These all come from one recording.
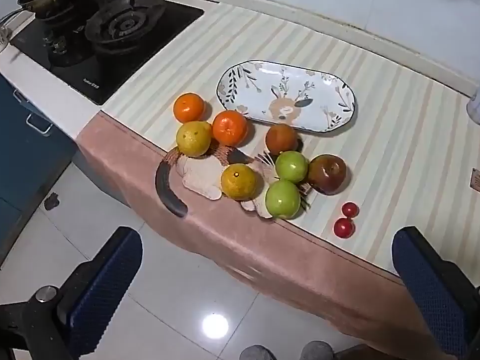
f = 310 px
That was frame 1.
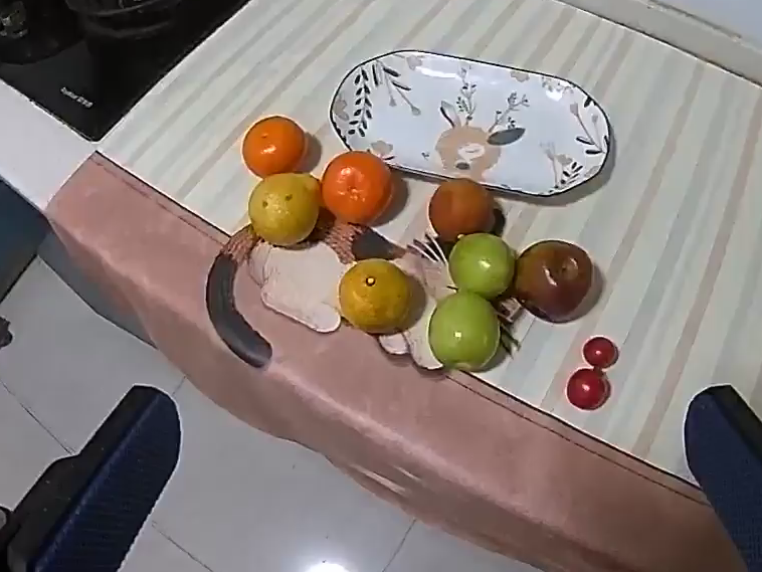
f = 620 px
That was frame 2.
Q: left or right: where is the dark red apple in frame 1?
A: Right
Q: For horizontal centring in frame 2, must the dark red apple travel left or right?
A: Left
